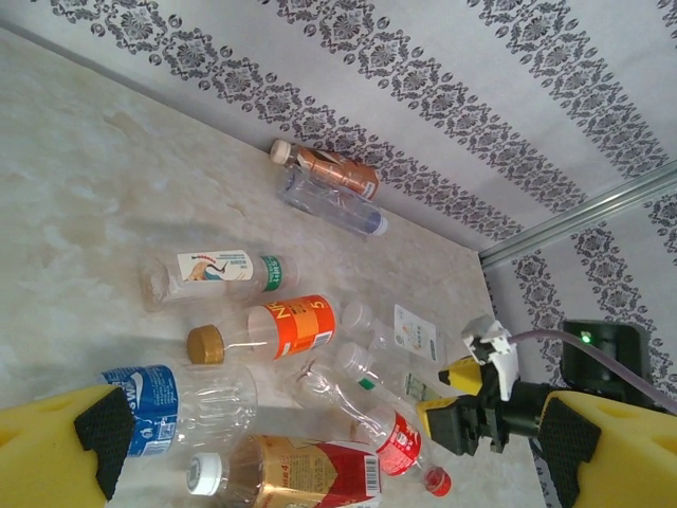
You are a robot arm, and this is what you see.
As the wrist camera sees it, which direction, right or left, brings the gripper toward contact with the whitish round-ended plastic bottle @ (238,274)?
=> left
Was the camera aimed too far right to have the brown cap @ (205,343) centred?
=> yes
